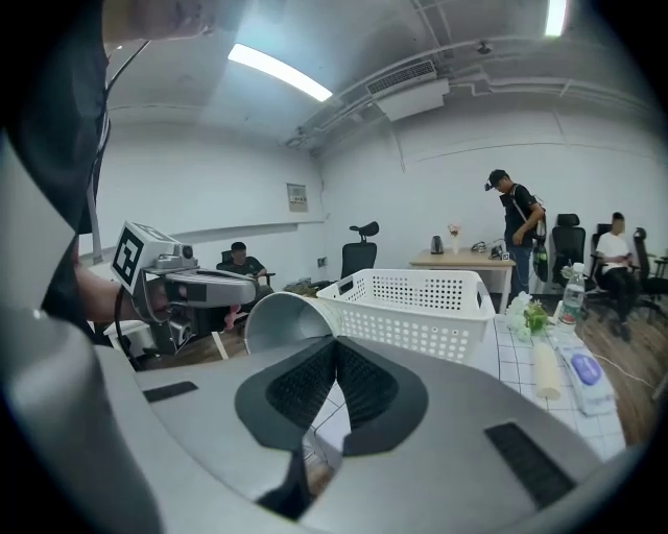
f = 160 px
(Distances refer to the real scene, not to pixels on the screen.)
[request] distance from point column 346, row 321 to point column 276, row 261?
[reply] ~2.63m
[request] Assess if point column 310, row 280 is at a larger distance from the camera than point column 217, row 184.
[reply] yes
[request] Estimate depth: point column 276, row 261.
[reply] ~2.71m
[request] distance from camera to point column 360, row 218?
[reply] ~2.93m
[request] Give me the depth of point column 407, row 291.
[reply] ~0.47m
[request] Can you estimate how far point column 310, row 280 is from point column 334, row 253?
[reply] ~0.84m
